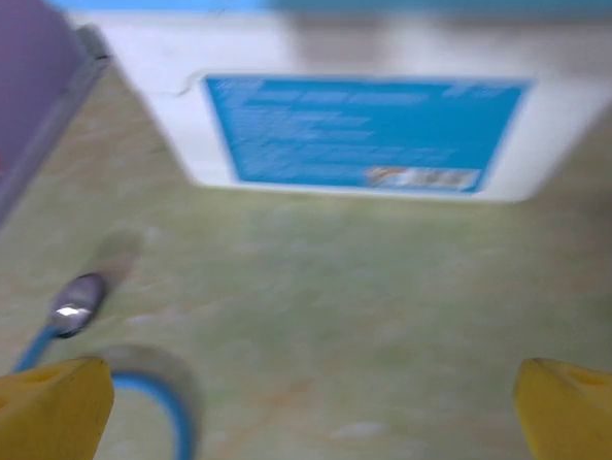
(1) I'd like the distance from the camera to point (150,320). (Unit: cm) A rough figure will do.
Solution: approximately 28 centimeters
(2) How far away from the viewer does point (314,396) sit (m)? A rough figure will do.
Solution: approximately 0.24 meters
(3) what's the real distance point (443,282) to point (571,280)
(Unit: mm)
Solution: approximately 85 millimeters
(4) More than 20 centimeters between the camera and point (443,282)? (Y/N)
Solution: Y
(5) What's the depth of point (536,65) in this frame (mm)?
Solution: approximately 197 millimeters
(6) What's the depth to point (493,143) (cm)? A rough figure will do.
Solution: approximately 25 centimeters
